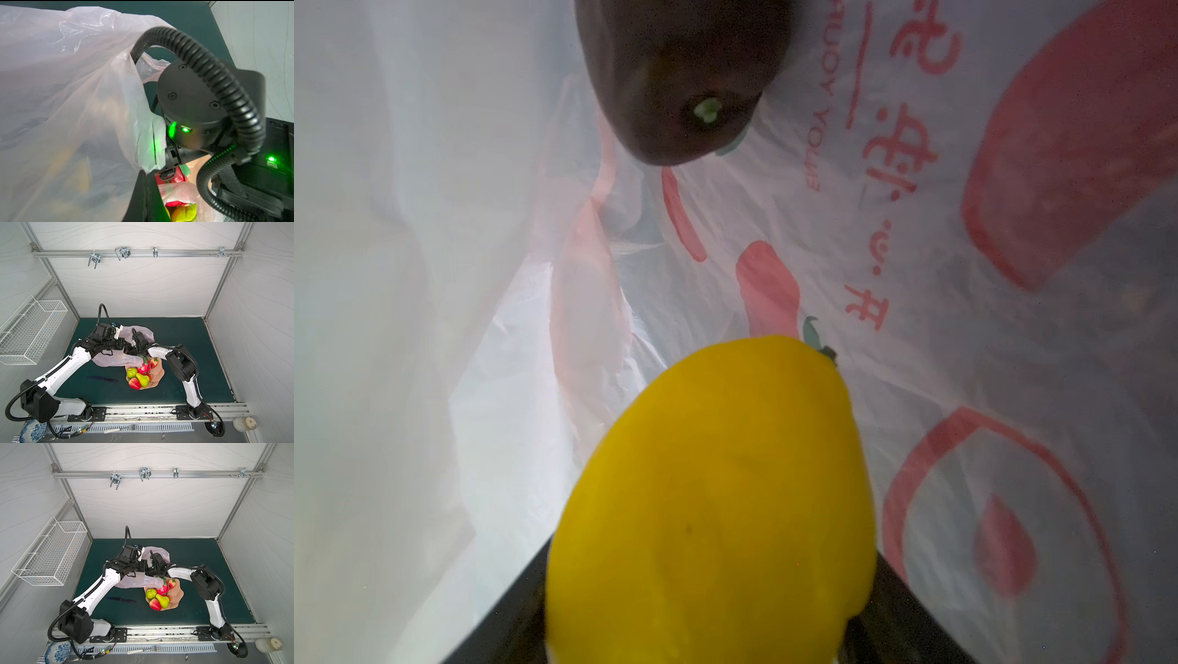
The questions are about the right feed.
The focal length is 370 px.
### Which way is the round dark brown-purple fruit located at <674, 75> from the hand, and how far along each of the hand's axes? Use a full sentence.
The hand-frame displacement from the fingertips to the round dark brown-purple fruit located at <674, 75> is 0.4 centimeters to the left, 9.6 centimeters up and 3.6 centimeters forward.

